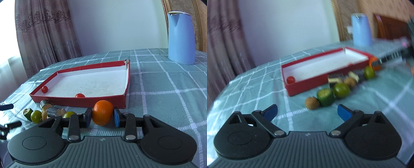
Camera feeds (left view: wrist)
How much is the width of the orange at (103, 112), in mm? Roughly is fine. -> 28
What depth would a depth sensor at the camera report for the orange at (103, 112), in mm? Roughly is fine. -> 125
